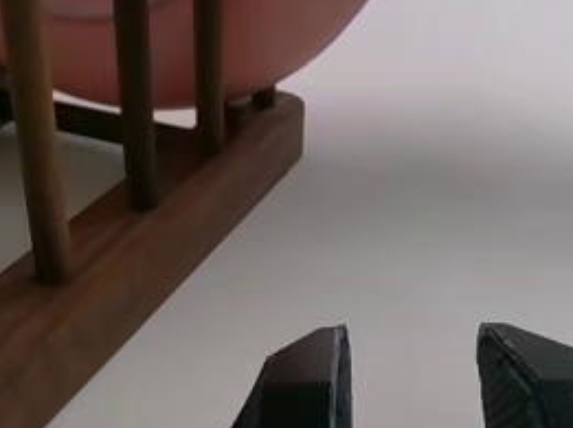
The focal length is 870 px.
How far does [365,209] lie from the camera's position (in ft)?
0.86

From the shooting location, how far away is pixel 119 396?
189 millimetres

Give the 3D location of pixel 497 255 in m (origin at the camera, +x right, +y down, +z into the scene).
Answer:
(0.060, 0.012, 0.243)

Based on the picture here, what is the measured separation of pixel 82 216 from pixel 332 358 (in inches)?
5.59

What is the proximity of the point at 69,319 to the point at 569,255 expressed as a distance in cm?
14.1

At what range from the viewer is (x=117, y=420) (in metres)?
0.18

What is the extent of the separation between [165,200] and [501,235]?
0.10 metres

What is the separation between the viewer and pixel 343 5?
24.5 centimetres

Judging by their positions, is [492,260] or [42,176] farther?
[492,260]

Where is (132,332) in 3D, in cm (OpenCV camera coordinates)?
(-3.6, 2.8, 20.7)

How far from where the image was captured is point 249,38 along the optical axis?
9.72 inches

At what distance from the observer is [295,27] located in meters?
0.25

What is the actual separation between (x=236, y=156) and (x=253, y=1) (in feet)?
0.14

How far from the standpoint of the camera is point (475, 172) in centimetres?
28.8

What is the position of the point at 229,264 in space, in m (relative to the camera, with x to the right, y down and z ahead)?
(-0.015, 0.014, 0.235)

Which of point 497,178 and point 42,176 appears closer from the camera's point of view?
point 42,176

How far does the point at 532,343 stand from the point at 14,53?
0.12m

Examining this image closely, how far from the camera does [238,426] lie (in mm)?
80

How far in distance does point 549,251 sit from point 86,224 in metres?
0.13

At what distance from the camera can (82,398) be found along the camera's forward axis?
0.615 feet
